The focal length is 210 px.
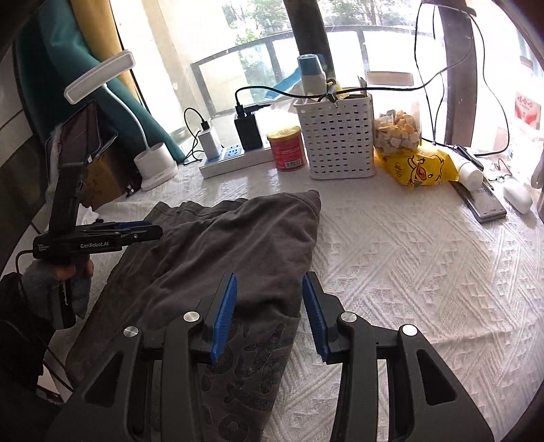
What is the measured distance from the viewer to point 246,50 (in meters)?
1.38

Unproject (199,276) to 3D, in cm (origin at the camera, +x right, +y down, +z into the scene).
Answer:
(-7.4, 5.7, 20.6)

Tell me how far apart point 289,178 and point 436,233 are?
0.23 m

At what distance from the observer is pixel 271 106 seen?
31.2 cm

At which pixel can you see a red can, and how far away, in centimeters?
(286,148), 31.1 centimeters

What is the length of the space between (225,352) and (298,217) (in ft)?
0.47

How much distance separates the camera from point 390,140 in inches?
8.71

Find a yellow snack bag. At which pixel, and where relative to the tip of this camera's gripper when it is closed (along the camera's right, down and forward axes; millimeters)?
(418, 166), offset (183, -104, 75)

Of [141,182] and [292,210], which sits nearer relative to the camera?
[292,210]

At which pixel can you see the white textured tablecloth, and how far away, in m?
(425,272), 0.151 m

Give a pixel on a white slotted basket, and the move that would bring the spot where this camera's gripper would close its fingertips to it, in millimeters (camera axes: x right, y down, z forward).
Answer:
[338,136], offset (87, -145, 112)

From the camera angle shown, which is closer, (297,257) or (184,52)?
(297,257)

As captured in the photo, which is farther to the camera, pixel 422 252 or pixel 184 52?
pixel 184 52

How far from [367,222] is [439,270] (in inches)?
3.85

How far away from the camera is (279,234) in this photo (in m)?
0.20

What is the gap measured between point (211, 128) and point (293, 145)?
0.590ft

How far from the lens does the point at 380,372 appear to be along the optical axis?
0.357ft

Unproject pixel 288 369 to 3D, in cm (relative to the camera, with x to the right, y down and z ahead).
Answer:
(1.5, 11.6, 13.4)

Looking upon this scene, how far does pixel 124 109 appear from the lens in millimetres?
351

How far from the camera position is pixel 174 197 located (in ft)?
1.25

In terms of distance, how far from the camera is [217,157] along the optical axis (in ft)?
1.29
